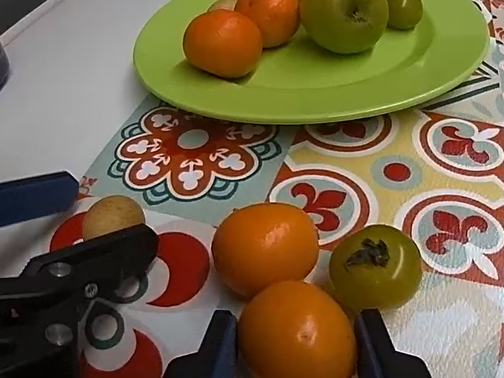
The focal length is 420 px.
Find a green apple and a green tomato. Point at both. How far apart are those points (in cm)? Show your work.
Green apple: pixel (343, 5), depth ≈ 19.8 cm
Green tomato: pixel (374, 264), depth ≈ 12.0 cm
Gap in the image plane ≈ 12.3 cm
Depth gap = 19.8 - 12.0 = 7.8 cm
Distance = √(gap in the image plane² + depth gap²) = √(12.3² + 7.8²) = 14.6 cm
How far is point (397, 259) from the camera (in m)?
0.120
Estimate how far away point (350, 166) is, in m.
0.180
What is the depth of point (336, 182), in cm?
17.5
